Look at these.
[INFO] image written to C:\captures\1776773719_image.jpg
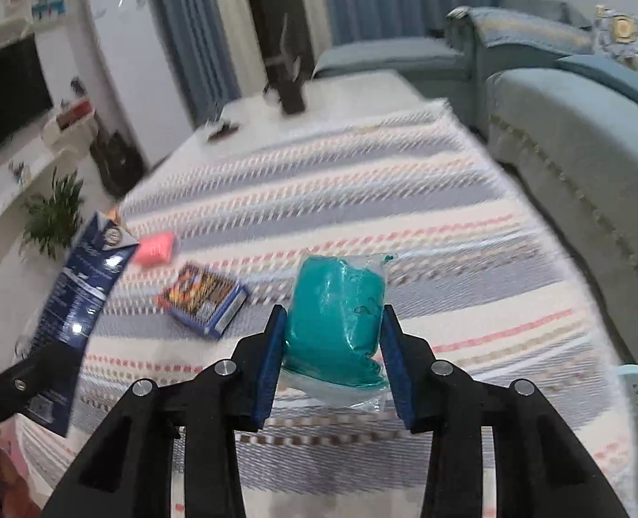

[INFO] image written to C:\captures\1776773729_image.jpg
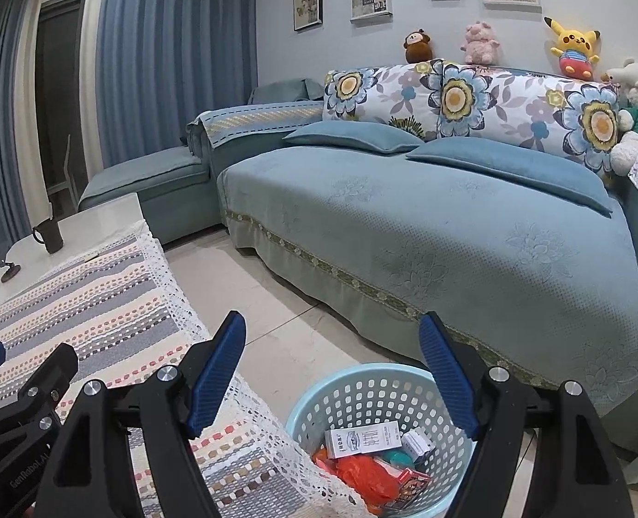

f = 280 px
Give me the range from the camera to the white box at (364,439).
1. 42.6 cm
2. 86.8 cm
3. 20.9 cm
1.

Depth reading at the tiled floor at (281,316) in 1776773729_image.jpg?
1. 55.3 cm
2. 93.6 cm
2.

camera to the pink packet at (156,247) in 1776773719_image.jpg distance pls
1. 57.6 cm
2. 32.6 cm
2.

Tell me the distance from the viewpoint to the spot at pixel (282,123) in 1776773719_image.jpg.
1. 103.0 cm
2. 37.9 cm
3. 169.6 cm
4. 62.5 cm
4.

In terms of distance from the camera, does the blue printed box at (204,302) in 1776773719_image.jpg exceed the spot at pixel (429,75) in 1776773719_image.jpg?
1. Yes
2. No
2.

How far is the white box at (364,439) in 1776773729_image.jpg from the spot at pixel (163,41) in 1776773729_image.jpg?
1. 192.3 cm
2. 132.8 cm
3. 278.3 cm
3.

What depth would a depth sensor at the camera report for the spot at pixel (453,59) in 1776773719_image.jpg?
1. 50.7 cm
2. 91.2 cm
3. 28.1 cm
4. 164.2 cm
2.

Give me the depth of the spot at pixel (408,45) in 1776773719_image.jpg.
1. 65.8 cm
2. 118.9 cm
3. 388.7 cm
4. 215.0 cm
2.

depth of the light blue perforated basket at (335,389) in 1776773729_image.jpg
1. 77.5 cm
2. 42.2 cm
2.

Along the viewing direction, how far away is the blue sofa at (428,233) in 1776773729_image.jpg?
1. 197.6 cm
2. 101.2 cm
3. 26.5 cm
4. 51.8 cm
4.

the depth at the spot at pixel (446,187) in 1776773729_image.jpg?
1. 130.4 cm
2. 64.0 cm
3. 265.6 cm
2.

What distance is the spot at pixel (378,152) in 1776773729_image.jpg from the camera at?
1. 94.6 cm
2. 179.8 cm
1.

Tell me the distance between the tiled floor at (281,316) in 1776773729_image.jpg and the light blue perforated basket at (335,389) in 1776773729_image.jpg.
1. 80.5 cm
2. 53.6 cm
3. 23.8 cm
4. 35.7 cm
2.

